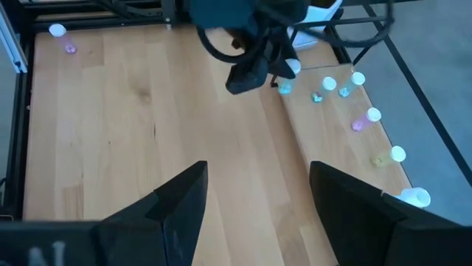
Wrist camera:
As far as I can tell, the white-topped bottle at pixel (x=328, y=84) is 461 mm from the camera.
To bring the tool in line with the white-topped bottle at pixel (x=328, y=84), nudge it right.
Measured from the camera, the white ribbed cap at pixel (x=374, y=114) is 446 mm away.
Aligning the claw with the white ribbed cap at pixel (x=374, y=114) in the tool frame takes 250 mm right and 75 mm down.
